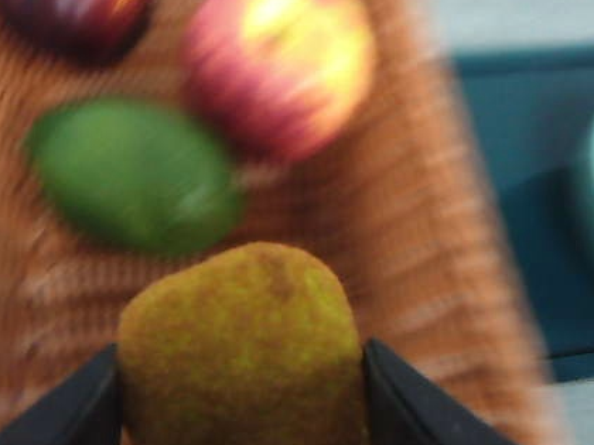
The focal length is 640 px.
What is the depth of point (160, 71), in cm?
28.8
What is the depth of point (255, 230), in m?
0.268
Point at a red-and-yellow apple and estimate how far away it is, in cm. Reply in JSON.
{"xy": [279, 50], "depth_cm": 21.9}
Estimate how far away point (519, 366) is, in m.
0.197
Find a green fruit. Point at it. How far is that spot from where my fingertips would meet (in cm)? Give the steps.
Where the fingertips would meet: at (252, 361), depth: about 12.3 cm
Green fruit: at (127, 170), depth: about 21.5 cm
Forward = object depth - fingertip depth = 21.5 - 12.3 = 9.2 cm
Right of the fingertips: about -4.1 cm
Down from the fingertips: about -4.2 cm
Distance = sqrt(forward^2 + right^2 + down^2) = sqrt(9.2^2 + (-4.1)^2 + (-4.2)^2) = 10.9 cm
